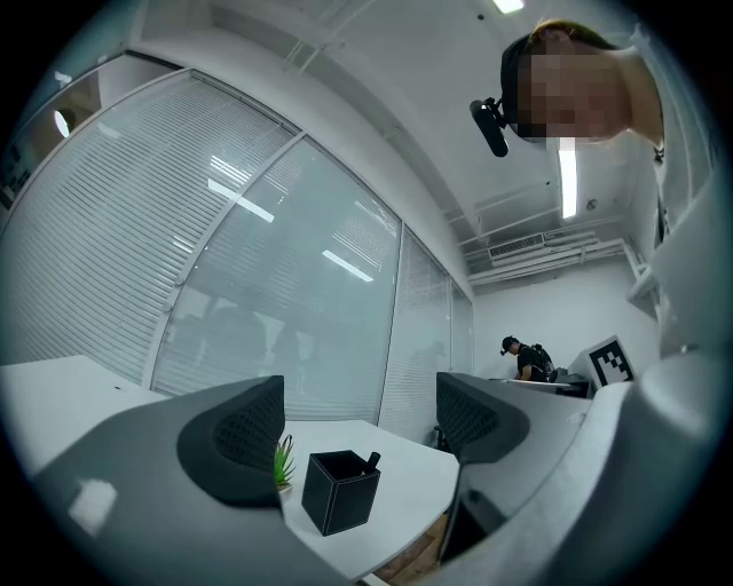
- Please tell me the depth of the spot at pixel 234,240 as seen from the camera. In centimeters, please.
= 56.7
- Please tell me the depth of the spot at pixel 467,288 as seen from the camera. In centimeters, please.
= 272.8
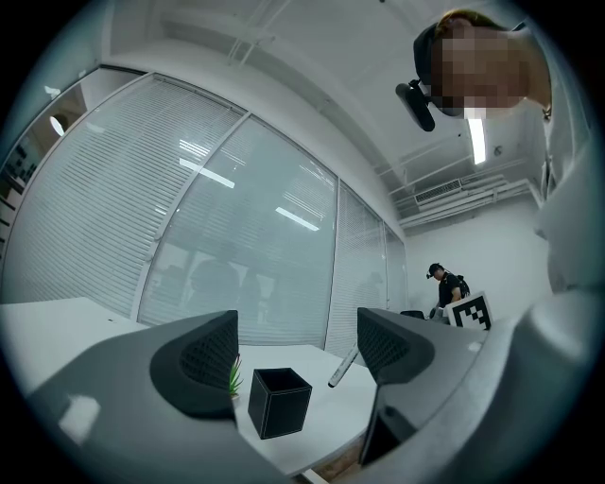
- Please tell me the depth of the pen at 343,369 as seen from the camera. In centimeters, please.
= 18.1
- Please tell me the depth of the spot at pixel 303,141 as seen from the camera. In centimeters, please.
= 124.8
